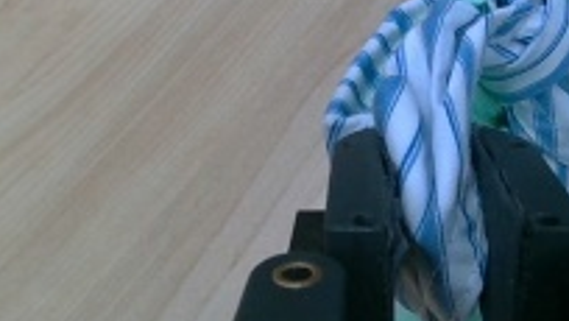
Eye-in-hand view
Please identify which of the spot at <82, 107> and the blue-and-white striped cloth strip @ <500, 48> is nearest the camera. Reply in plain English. The blue-and-white striped cloth strip @ <500, 48>, by the look of it.
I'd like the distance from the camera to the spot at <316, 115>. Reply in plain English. Looks like 21.5 cm.
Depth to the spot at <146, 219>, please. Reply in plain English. Roughly 21.4 cm.
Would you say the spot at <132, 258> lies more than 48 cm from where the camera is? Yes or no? No.
